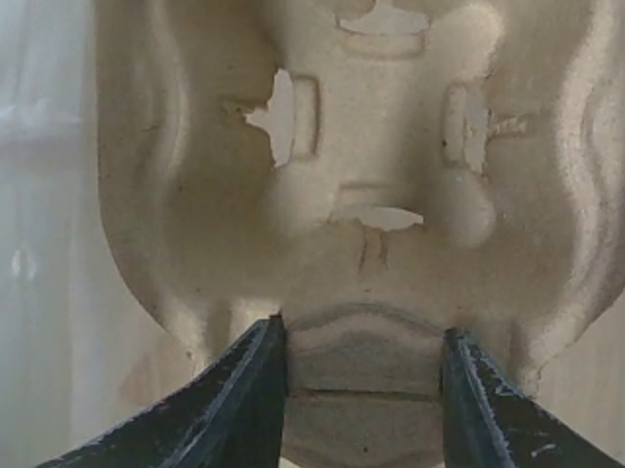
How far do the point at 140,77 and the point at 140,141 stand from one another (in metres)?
0.01

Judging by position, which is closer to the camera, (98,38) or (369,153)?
(98,38)

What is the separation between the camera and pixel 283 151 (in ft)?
0.58

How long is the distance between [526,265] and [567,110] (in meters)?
0.03

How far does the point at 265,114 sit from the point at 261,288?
0.137 ft

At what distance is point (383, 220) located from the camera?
0.17 meters

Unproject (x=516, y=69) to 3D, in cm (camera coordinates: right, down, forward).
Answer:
(4.3, -3.4, 15.8)

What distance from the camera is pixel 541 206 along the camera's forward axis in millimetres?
150

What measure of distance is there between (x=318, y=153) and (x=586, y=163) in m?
0.06

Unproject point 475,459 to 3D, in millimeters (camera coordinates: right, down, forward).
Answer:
(19, 26, 87)

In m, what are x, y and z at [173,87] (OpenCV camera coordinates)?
(-0.026, -0.027, 0.148)

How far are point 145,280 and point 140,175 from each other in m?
0.02

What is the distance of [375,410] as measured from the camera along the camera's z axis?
14.8cm

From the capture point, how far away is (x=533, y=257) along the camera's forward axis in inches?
5.90

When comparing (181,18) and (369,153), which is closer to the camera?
(181,18)

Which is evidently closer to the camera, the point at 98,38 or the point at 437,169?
the point at 98,38

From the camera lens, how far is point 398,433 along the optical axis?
14.8 centimetres

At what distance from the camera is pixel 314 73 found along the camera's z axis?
0.573ft

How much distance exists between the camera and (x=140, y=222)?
148 millimetres

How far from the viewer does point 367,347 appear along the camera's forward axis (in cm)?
14.7
